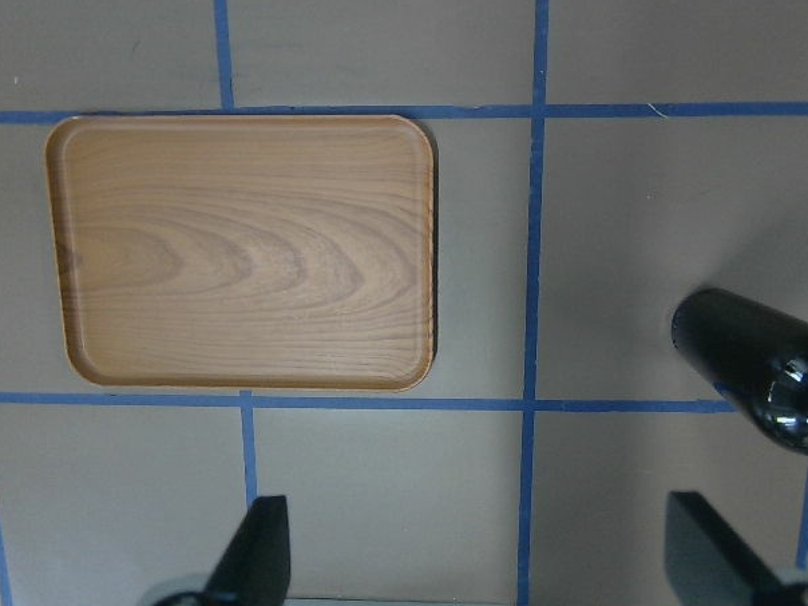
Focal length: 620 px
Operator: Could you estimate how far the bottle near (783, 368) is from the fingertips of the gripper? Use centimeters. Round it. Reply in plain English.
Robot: Straight-line range from the fingertips to the bottle near (783, 368): 27 centimeters.
